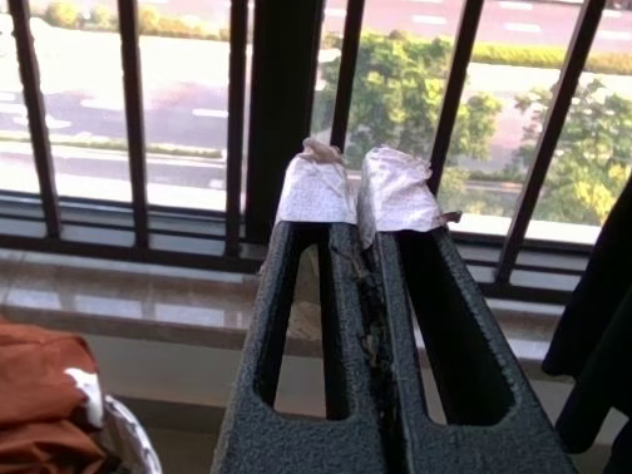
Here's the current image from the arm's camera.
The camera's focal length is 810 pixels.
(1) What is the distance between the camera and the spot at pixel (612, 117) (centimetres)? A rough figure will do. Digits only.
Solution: 102
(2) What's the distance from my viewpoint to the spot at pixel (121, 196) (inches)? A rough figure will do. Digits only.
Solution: 46
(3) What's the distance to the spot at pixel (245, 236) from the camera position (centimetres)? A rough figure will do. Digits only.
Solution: 114
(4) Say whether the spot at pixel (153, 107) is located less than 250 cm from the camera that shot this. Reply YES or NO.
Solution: YES
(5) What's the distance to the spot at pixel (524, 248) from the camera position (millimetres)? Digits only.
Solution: 1193
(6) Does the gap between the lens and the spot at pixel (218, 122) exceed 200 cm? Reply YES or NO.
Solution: NO
